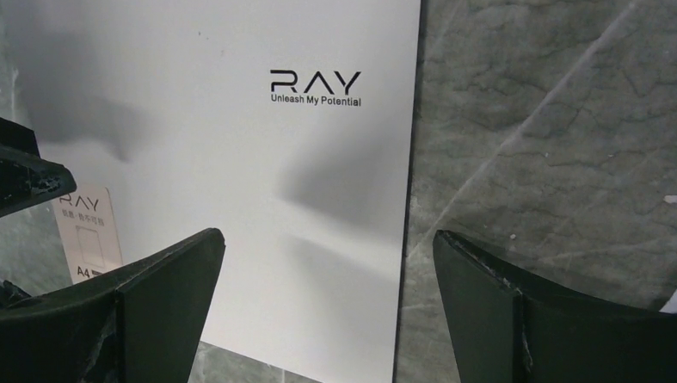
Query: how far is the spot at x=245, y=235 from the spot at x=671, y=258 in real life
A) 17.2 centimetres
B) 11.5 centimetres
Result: A) 17.2 centimetres
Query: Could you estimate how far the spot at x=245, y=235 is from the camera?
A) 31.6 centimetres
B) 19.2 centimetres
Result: B) 19.2 centimetres
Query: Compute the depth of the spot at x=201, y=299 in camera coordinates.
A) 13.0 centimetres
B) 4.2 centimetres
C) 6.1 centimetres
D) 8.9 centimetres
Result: A) 13.0 centimetres
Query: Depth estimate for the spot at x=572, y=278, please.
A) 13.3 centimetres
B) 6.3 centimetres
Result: A) 13.3 centimetres
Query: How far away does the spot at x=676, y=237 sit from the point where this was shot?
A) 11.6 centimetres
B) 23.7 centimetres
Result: A) 11.6 centimetres
